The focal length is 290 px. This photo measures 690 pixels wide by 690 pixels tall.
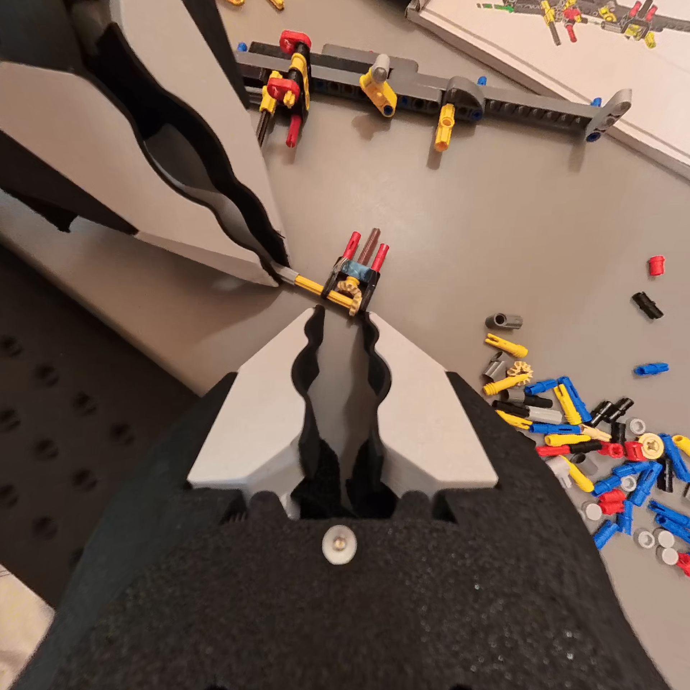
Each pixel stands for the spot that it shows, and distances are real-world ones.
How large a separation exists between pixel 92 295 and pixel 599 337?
0.27 meters

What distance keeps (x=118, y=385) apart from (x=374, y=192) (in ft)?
0.53

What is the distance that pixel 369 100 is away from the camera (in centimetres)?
16.4

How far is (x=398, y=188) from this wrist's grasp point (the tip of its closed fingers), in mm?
80

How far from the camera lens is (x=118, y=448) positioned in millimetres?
126

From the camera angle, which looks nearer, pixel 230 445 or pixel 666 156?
pixel 230 445

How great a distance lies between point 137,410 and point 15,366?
5.6cm

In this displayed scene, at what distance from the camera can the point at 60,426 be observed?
0.414ft

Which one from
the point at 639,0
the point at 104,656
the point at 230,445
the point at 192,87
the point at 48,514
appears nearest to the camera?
the point at 104,656

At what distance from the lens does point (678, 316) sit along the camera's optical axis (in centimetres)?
15.8

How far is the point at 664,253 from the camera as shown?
16.1 cm

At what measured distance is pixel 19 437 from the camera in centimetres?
12.5

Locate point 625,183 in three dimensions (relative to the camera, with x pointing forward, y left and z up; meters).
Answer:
(0.165, -0.160, 0.092)

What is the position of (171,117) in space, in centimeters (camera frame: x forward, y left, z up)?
(10.1, 6.1, 8.0)

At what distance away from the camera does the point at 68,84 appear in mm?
75

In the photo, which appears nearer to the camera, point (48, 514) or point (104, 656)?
point (104, 656)

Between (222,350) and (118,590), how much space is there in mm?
114

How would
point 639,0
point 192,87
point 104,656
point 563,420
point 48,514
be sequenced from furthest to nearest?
point 639,0, point 563,420, point 48,514, point 192,87, point 104,656

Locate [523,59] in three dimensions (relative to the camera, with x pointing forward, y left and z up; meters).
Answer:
(0.167, -0.103, 0.164)

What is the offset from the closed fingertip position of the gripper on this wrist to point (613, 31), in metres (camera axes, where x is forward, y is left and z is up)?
(0.018, -0.158, 0.169)

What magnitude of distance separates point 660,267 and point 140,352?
279mm

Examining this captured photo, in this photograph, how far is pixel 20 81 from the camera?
2.76 inches

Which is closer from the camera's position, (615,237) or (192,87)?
(192,87)

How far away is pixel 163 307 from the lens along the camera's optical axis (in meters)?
0.15

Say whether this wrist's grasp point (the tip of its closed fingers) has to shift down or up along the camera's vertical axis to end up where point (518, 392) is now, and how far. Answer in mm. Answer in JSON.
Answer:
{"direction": "down", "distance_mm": 39}

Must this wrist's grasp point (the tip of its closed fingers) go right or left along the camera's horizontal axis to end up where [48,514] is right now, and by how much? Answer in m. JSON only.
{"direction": "left", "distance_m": 0.124}

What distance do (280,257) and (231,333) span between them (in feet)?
0.15
